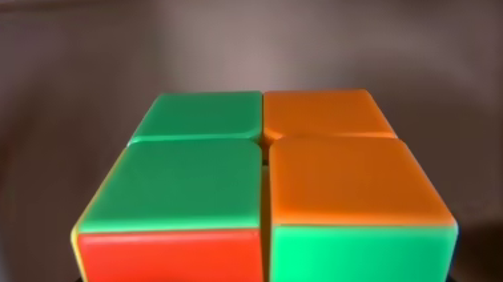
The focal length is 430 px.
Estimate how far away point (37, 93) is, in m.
0.18
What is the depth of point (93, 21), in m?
0.18
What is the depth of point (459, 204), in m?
0.22
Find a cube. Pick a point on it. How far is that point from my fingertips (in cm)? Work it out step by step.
Where the fingertips would meet: at (266, 254), depth ≈ 9.5 cm
Cube: at (363, 221), depth ≈ 5.7 cm
Ahead = object depth − fingertip depth = 5.7 − 9.5 = -3.8 cm
Right of the fingertips ≈ 1.3 cm
Down from the fingertips ≈ -1.8 cm
Total distance = √(ahead² + right² + down²) = √((-3.8)² + 1.3² + (-1.8)²) = 4.4 cm
